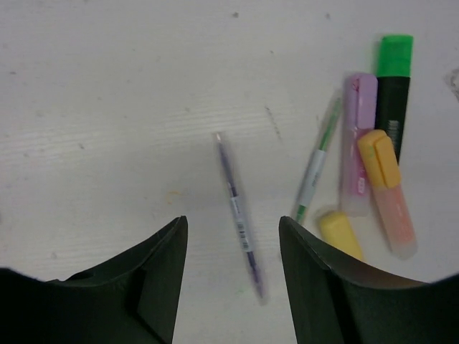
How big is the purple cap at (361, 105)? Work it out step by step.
Actual span ≈ 4.4 cm
Edge pixels: (361, 73), (361, 128)
Span in pixels = 128 - 73 = 55 px
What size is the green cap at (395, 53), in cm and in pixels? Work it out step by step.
Actual span ≈ 3.2 cm
Edge pixels: (393, 76), (397, 35)
Span in pixels = √((397 - 393)² + (76 - 35)²) = 41 px
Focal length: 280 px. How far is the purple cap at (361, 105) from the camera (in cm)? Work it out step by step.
Depth = focal length × actual span / span in pixels = 280 × 4.4 / 55 = 22.4 cm
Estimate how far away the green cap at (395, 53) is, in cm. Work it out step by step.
Depth = focal length × actual span / span in pixels = 280 × 3.2 / 41 = 21.9 cm
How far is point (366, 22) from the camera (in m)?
0.233
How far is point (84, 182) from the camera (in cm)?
22.7
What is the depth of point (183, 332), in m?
0.248
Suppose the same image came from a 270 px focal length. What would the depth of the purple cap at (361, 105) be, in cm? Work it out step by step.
Depth = focal length × actual span / span in pixels = 270 × 4.4 / 55 = 21.6 cm
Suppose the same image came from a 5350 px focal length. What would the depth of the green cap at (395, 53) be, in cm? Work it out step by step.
Depth = focal length × actual span / span in pixels = 5350 × 3.2 / 41 = 417.6 cm
